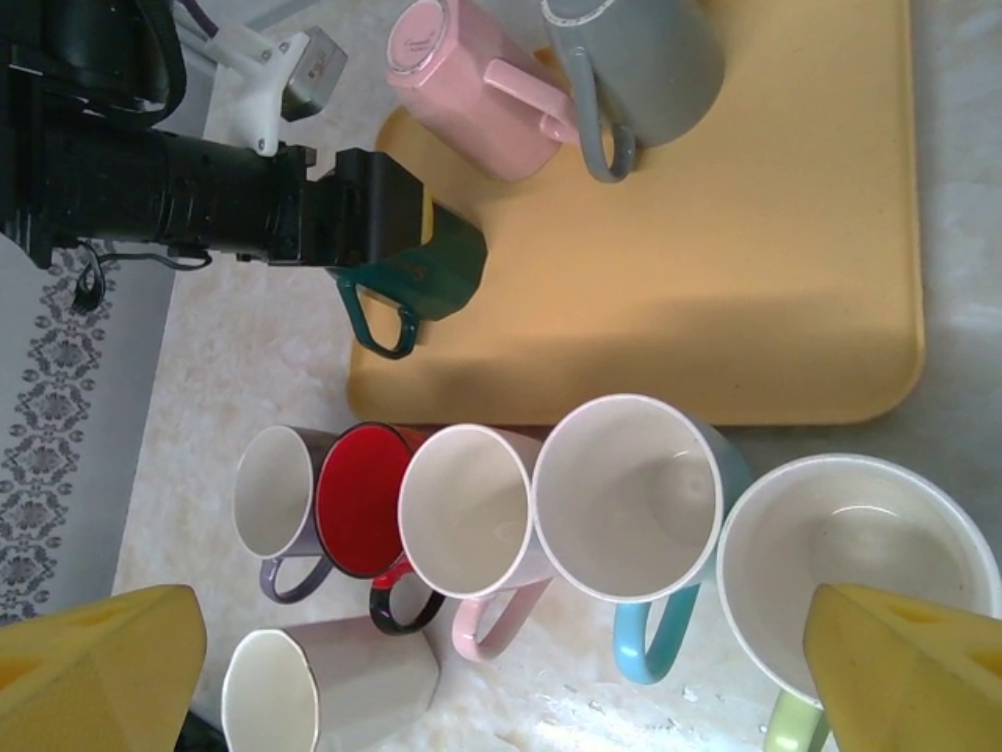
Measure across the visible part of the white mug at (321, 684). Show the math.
Physical span: about 12.7 cm
Opposite edges: (224, 684), (436, 684)
Apparent span = 436 - 224 = 212 px
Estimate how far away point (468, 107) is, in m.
0.369
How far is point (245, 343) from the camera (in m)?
0.607
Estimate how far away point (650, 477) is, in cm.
33.5
